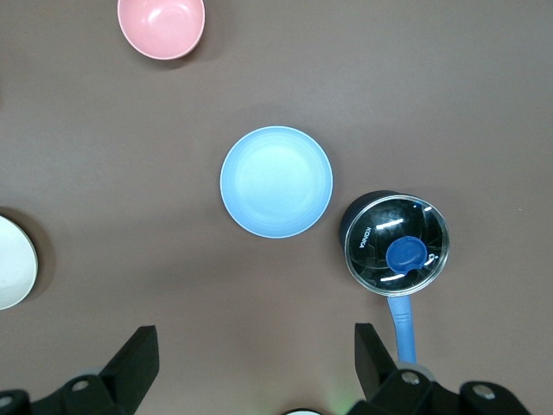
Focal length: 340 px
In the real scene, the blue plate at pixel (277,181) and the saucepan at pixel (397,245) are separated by 239 millimeters, point to point.
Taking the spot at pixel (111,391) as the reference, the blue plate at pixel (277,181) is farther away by 502 millimeters.
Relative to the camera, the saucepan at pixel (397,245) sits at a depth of 493 millimeters.
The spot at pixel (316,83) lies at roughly 583 millimeters from the camera.
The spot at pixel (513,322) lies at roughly 652 millimeters from the camera.
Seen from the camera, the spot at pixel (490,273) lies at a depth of 636 millimeters.
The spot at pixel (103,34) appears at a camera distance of 573 millimeters.
